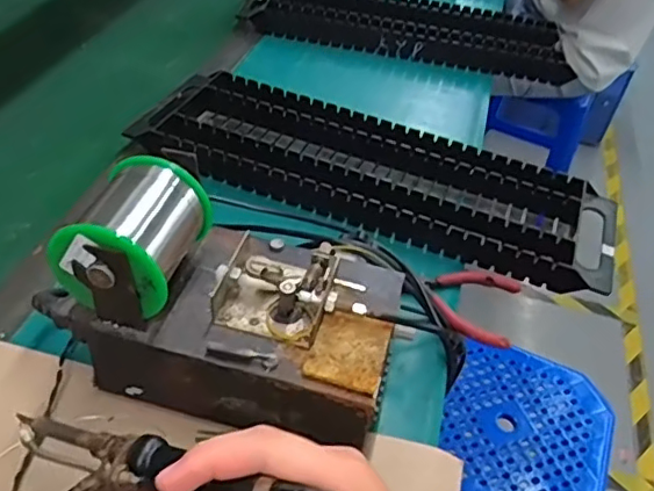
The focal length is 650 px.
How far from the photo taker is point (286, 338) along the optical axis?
39.7 cm

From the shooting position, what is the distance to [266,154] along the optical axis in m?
0.604

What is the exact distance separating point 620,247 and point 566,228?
4.259 ft

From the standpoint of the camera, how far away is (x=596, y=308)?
5.183 ft

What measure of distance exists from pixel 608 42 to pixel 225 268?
1294mm

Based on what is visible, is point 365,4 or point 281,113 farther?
point 365,4

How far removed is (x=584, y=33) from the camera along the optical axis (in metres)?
1.392

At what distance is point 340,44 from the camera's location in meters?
0.847

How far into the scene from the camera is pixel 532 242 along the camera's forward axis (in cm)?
56.3

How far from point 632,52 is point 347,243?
1245mm

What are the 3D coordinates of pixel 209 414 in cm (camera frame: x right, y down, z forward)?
(-7.4, 10.8, 42.0)

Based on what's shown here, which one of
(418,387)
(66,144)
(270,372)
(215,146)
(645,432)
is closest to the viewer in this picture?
(270,372)

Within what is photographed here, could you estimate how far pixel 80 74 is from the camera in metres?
0.737

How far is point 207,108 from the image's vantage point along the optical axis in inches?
27.27

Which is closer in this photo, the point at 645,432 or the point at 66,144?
the point at 66,144

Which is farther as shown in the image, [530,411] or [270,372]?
[530,411]

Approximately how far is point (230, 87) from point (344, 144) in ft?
0.444

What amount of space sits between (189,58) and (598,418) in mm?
681

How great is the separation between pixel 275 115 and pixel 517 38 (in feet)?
1.282

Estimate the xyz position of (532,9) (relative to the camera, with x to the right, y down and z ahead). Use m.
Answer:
(0.467, -0.536, 1.456)

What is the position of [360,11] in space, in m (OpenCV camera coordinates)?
(0.045, -0.313, 0.862)

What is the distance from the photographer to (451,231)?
556mm

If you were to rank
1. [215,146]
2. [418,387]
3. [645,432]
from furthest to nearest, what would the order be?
[645,432]
[215,146]
[418,387]
